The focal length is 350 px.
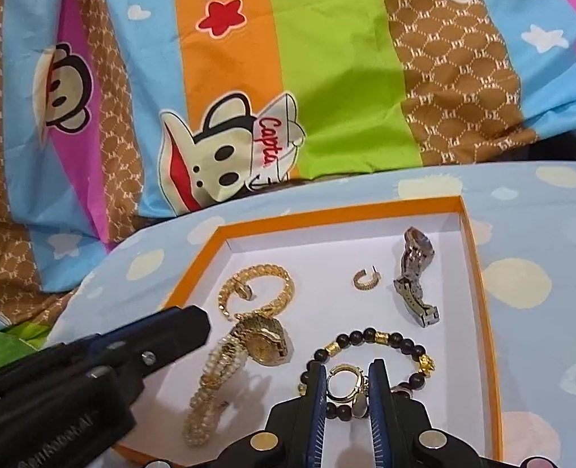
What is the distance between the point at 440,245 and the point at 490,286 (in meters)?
0.053

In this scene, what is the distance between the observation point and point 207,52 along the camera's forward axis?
1.414 feet

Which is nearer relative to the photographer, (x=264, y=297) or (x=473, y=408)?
(x=473, y=408)

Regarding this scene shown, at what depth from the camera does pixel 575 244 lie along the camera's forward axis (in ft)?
0.619

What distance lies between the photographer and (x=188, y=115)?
442mm

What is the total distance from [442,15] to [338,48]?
5.86 inches

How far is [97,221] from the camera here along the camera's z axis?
553 mm

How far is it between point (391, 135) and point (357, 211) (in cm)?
16.4

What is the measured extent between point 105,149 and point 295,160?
0.363 meters

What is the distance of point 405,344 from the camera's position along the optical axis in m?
0.171

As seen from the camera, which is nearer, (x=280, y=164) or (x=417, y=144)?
(x=417, y=144)

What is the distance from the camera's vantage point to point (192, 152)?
448mm

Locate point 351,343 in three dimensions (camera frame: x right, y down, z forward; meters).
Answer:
(0.036, 0.062, 0.191)

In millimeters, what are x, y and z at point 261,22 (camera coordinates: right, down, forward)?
(-49, -293, 422)

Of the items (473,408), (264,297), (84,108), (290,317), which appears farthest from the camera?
(84,108)

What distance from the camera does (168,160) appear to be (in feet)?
1.531

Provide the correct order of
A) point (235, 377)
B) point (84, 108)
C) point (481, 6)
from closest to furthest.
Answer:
point (235, 377) → point (481, 6) → point (84, 108)

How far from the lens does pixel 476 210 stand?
260 millimetres

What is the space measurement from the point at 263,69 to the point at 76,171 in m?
0.389

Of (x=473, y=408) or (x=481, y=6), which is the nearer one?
(x=473, y=408)

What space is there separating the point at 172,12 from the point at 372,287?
48.2cm

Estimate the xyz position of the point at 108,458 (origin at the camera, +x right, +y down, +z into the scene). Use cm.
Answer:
(-12.9, 14.0, 17.7)

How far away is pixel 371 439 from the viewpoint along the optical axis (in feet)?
0.460
